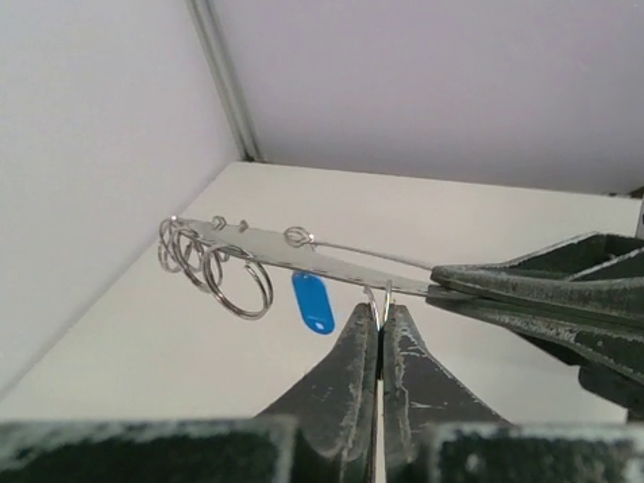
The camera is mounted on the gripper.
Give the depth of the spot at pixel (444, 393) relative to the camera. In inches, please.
~3.4 in.
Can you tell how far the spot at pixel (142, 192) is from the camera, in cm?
~92.4 cm.
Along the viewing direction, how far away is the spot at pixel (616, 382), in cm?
~19.1 cm.
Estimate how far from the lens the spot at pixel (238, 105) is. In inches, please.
~42.0 in.
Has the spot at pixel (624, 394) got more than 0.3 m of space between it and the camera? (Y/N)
N.
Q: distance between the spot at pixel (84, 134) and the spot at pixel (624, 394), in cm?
~77.9 cm.
